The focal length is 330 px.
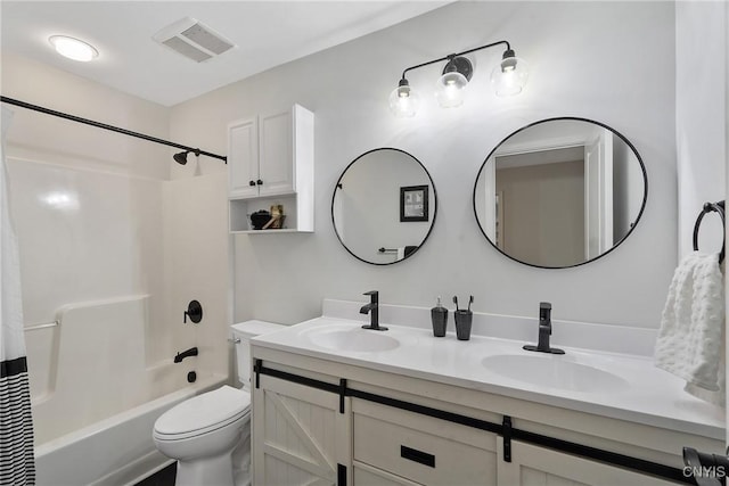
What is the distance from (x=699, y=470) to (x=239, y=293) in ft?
7.51

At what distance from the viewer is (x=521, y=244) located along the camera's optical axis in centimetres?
144

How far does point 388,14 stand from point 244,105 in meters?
1.20

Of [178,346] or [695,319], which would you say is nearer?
[695,319]

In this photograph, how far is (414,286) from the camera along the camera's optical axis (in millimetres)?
1685

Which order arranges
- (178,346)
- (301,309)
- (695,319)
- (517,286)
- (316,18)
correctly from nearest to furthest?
(695,319)
(517,286)
(316,18)
(301,309)
(178,346)

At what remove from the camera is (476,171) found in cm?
154

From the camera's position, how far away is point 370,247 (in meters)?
1.80

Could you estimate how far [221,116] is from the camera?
2465 millimetres

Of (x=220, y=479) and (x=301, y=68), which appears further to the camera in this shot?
(x=301, y=68)

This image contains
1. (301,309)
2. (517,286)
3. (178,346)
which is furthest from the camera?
(178,346)

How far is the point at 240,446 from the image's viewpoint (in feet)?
5.90

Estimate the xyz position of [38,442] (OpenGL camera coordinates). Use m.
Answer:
(-1.86, -1.14, -1.86)

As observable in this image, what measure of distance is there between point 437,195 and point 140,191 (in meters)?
2.31

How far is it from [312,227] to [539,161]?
125cm

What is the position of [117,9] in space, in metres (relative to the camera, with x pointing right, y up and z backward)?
(-1.25, 1.19, -1.66)

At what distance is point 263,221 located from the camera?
203cm

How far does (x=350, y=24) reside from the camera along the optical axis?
177 cm

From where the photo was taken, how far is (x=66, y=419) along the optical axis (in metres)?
2.01

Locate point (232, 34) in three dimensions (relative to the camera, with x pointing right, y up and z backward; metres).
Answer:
(-0.75, 1.19, -1.86)

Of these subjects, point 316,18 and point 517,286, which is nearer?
point 517,286

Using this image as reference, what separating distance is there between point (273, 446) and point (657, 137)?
1980mm

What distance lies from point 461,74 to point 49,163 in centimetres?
259
